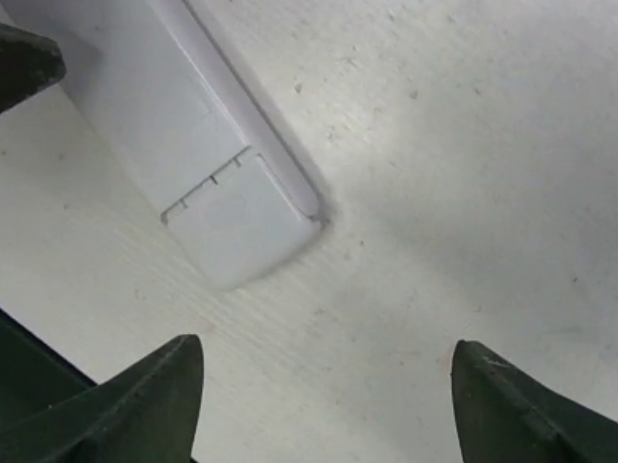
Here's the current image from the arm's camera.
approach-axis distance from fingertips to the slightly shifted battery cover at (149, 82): 100 mm
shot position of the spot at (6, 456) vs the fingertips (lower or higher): lower
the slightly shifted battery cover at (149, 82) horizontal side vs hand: left
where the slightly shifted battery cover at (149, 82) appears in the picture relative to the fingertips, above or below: above
